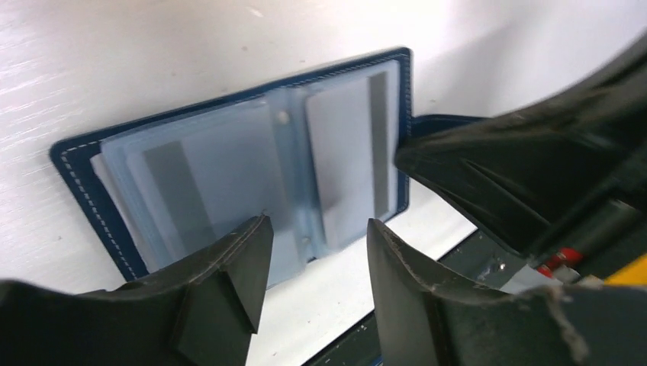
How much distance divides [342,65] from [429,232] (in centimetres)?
15.8

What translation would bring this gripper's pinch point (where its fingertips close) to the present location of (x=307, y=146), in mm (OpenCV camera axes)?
(-5, -35, 5)

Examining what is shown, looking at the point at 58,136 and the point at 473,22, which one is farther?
the point at 473,22

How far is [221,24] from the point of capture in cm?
11.9

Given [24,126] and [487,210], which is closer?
[24,126]

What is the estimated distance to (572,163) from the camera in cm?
13.5

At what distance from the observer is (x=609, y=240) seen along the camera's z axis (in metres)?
0.13

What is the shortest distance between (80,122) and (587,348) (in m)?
0.14

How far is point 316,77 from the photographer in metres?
0.15

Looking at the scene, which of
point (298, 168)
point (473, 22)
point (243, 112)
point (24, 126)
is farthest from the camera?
point (473, 22)

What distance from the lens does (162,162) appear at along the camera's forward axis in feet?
0.40

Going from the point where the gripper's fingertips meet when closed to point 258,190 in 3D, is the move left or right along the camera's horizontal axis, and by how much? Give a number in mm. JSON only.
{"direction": "left", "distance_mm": 26}

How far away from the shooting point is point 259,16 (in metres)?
0.12

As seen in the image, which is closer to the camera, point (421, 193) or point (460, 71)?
point (460, 71)

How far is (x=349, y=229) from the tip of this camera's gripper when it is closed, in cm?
4.8

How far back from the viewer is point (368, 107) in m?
0.16

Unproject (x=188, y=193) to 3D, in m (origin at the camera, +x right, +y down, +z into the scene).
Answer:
(-0.056, 0.003, 0.132)

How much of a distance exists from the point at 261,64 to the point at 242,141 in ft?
0.10

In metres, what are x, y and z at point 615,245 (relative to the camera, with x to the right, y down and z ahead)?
(0.114, 0.023, 0.130)

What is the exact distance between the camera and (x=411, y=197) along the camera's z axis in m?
0.23

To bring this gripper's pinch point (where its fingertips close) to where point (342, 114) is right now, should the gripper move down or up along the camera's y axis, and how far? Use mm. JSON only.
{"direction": "up", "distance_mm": 51}

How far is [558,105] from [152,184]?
0.17 meters

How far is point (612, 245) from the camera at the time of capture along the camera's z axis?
13.1 cm

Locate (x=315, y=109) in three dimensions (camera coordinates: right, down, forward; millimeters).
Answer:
(-6, -34, 147)

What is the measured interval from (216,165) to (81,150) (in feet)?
0.15

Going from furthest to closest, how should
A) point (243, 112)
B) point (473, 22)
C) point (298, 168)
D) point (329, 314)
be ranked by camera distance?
1. point (329, 314)
2. point (473, 22)
3. point (298, 168)
4. point (243, 112)
